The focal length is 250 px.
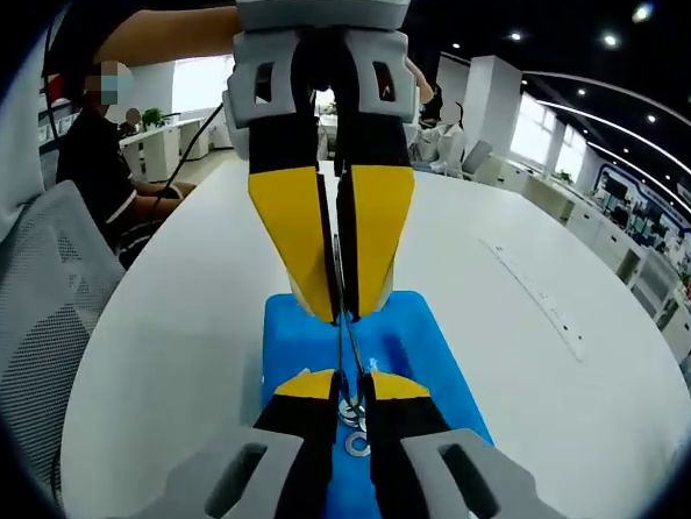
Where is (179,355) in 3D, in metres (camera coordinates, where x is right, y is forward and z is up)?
(-0.145, 0.167, -0.083)

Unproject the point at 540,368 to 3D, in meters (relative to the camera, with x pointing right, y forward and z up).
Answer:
(0.214, 0.188, -0.121)

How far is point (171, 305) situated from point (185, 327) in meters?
0.039

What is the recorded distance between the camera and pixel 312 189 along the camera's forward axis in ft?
0.226

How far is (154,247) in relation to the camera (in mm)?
279

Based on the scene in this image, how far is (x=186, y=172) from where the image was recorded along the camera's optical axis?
277.9 cm

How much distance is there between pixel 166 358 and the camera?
0.160m

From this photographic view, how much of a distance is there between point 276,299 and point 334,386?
9.7 cm

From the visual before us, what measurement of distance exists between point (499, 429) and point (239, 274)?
1.009 feet

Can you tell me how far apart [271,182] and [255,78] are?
0.050 meters

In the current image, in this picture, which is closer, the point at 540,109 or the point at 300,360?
the point at 300,360

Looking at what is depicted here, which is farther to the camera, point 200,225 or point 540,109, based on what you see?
point 540,109

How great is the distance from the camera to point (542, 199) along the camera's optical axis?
7.147ft

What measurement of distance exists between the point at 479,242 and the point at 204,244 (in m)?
0.456

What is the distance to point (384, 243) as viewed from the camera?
0.073 metres

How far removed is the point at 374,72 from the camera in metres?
0.078

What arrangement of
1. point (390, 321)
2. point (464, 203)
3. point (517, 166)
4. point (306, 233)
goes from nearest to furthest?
1. point (306, 233)
2. point (390, 321)
3. point (464, 203)
4. point (517, 166)

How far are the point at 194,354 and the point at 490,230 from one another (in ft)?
1.793

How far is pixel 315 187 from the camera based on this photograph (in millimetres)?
69

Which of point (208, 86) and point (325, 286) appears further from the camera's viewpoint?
point (208, 86)

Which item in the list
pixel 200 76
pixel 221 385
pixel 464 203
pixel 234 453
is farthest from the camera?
pixel 200 76

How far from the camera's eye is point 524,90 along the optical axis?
307.3 cm

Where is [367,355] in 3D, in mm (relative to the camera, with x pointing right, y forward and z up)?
(18, 198, -82)
